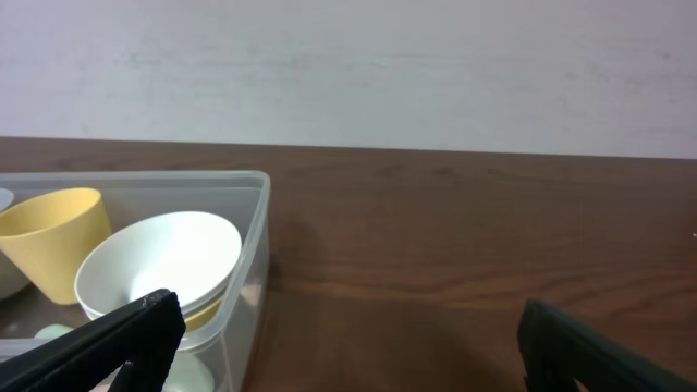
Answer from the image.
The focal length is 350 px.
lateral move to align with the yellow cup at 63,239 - Left 22 centimeters.
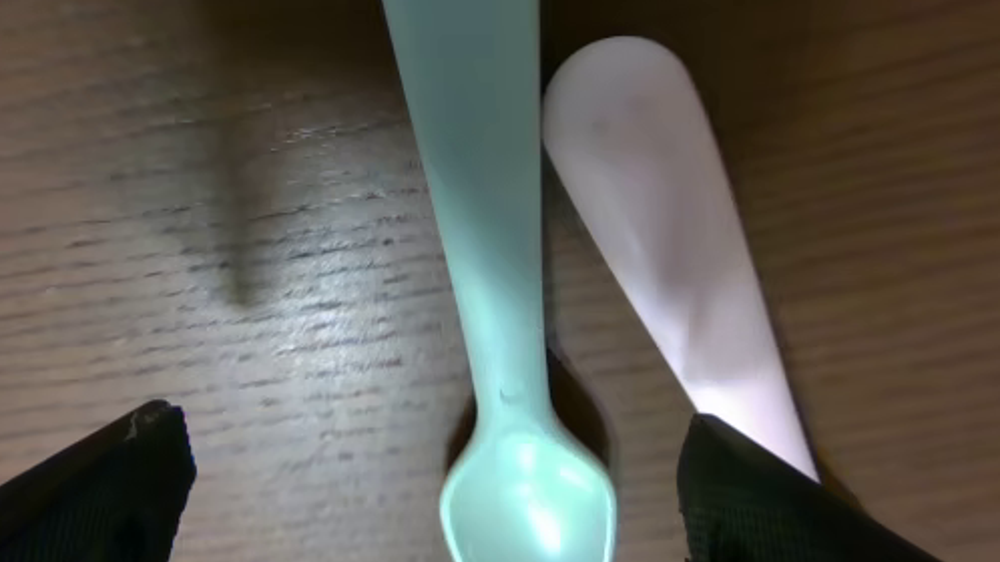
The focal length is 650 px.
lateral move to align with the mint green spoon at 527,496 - Right 2 centimeters.
